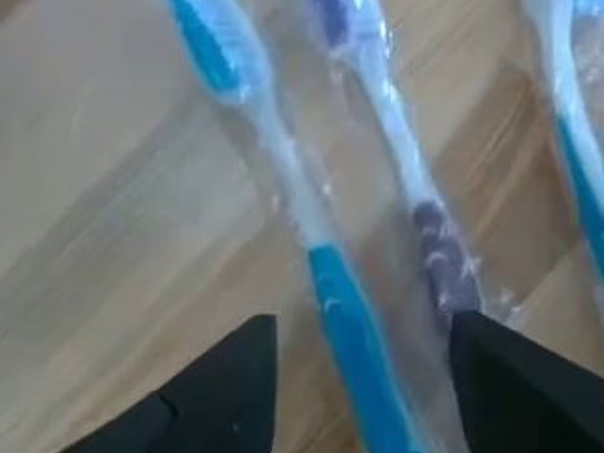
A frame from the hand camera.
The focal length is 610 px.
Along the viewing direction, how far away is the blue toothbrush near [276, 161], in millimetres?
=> about 138mm
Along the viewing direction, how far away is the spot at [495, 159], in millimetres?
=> about 137mm
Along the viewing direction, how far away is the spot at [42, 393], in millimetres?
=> about 133mm
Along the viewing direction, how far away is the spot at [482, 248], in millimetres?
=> about 135mm
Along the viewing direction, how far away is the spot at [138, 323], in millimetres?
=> about 135mm
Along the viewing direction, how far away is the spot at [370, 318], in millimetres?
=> about 133mm
